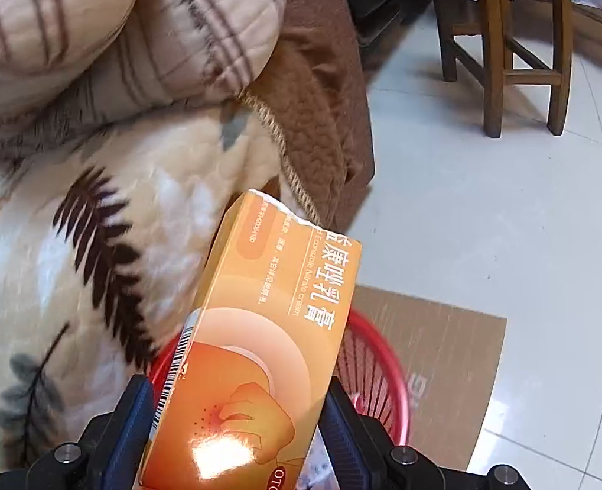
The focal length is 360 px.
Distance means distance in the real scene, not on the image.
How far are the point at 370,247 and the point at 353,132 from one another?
10.31 inches

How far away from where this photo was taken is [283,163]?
343mm

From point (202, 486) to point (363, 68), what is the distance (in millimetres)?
1245

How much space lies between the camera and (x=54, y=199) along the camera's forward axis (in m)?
0.27

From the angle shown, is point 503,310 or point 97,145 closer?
point 97,145

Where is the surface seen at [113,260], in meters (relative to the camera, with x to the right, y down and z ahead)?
(-0.133, 0.009, 0.234)

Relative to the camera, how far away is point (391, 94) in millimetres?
970

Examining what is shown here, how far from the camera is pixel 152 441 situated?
0.277 feet

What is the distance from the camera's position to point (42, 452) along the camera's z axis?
18.5 cm

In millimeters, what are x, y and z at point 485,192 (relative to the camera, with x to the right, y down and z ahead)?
(388, -118, 686)

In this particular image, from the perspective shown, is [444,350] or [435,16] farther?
[435,16]

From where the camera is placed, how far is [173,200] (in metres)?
0.26

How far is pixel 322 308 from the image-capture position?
0.384 feet

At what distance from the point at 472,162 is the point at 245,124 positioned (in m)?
0.62

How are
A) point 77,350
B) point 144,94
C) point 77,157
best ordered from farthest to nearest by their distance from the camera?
point 77,157, point 144,94, point 77,350

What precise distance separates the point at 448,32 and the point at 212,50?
90.9cm

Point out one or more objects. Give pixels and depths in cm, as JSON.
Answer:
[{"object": "red basket", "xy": [381, 371], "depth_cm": 23.7}, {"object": "orange box", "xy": [253, 377], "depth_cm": 10.0}]

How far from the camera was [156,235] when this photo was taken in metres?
0.25
